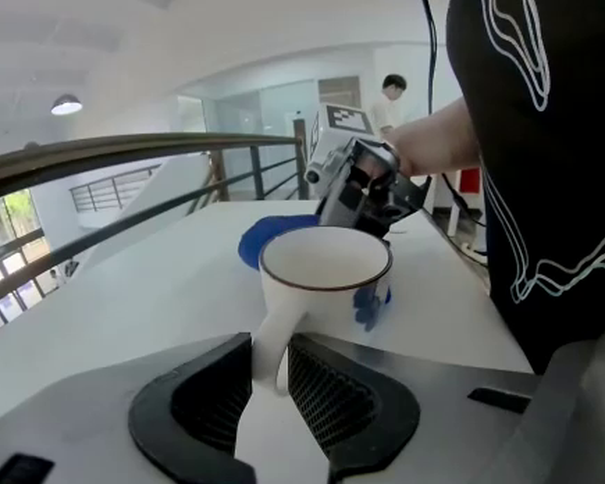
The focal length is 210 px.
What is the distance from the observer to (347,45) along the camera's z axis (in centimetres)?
205.6

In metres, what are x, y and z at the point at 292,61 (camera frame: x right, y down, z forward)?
(-0.058, -2.990, 2.843)

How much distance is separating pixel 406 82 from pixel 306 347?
3.132 m

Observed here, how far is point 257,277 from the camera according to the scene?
0.282 meters

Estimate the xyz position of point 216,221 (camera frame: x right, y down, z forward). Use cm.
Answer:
(-21.5, -5.0, 49.7)

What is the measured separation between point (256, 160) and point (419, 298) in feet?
4.188

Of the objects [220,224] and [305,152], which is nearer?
[220,224]

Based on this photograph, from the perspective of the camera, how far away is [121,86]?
2420 millimetres

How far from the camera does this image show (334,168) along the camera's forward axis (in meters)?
0.229

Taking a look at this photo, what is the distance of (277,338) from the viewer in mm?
99

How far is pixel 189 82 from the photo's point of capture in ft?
8.032

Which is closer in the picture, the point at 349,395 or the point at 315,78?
the point at 349,395

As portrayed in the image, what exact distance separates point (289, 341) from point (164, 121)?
423.7 centimetres

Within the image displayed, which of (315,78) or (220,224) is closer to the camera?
(220,224)

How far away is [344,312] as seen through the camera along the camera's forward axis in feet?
0.369

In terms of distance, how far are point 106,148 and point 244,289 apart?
0.529 meters

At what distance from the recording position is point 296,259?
138 mm

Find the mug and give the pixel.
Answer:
(324, 280)
